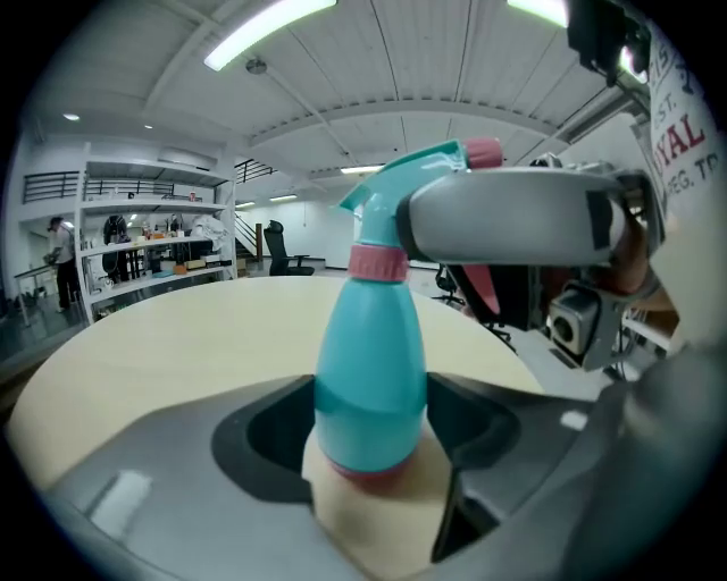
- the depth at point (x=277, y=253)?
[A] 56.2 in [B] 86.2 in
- B
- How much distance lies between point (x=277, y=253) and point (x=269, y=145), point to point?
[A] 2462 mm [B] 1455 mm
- A
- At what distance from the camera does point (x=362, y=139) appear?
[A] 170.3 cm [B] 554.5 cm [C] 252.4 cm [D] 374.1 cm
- C
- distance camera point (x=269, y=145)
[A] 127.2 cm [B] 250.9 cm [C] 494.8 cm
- B
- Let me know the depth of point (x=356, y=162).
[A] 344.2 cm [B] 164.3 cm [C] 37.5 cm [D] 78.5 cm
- A
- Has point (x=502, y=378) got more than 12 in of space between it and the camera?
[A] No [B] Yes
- A
